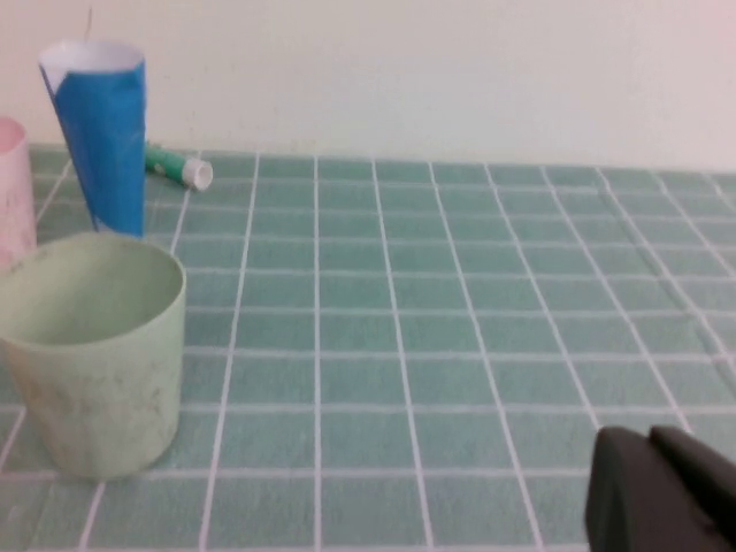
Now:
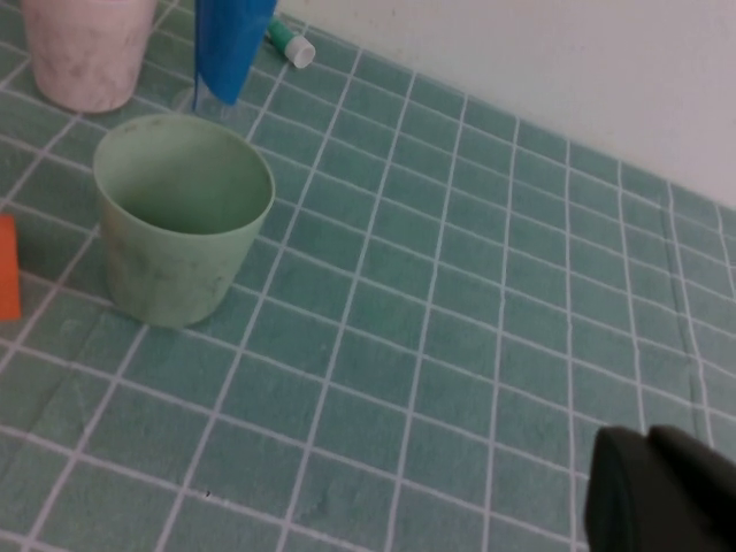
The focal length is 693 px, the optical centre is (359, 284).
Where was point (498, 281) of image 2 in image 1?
[465, 308]
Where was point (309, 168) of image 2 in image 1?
[238, 270]
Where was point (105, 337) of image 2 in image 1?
[58, 510]
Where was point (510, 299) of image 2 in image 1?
[483, 322]
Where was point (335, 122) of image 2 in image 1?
[251, 223]
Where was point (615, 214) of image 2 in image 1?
[557, 212]
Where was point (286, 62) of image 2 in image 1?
[188, 188]
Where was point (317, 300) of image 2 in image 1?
[283, 392]
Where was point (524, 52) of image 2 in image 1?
[409, 99]
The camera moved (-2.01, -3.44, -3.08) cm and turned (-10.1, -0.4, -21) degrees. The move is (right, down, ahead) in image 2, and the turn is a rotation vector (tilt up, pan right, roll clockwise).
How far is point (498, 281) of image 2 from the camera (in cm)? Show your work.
Match in image 1: (465, 308)
Lens distortion: small
Corrected for the turn = (465, 308) rotated by (10.1, 0.4, 21) degrees = (477, 226)
Shift in y = 226 - 281 = -55 px
Pixels from centre = 226 - 284 = -58 px
Depth = (focal length * move down - pixels from centre * move ahead) / shift = (693 * (-3.44) - (-58) * (-3.08)) / (-55) = (-2383.92 - 178.64) / (-55) = -2562.56 / (-55) = 46.6 cm
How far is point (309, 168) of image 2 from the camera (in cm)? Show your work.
Match in image 1: (238, 270)
Lens distortion: small
Corrected for the turn = (238, 270) rotated by (10.1, 0.4, 21) degrees = (276, 106)
Shift in y = 106 - 168 = -62 px
Pixels from centre = 106 - 284 = -178 px
Depth = (focal length * move down - pixels from centre * move ahead) / shift = (693 * (-3.44) - (-178) * (-3.08)) / (-62) = (-2383.92 - 548.24) / (-62) = -2932.16 / (-62) = 47.3 cm
